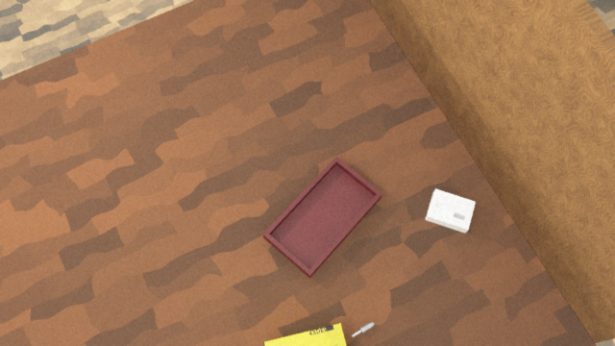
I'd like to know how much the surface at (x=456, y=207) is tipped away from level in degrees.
0
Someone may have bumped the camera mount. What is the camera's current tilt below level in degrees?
69
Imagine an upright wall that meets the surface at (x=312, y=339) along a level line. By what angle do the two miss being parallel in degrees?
90
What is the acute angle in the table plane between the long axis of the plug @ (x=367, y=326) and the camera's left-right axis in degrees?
30
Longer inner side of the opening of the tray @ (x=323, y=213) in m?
0.171
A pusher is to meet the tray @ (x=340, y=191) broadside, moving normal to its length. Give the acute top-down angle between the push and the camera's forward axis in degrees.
49
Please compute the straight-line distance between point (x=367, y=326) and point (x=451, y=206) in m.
0.245
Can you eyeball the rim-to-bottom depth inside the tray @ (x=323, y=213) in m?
0.016
